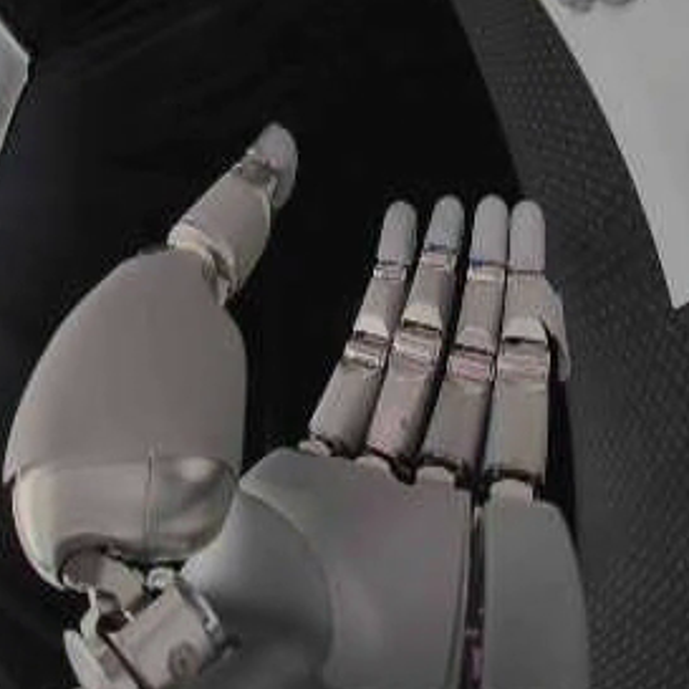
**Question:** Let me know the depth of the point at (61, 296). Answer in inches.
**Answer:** 29.1 inches

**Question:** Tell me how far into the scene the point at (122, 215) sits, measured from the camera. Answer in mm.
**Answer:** 746 millimeters

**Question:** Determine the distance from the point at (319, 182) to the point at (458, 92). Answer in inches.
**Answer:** 14.3 inches

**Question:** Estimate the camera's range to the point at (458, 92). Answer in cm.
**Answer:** 67.4 centimeters

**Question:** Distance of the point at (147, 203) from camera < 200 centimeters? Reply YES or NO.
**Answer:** YES

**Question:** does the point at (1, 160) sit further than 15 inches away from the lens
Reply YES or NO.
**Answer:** YES

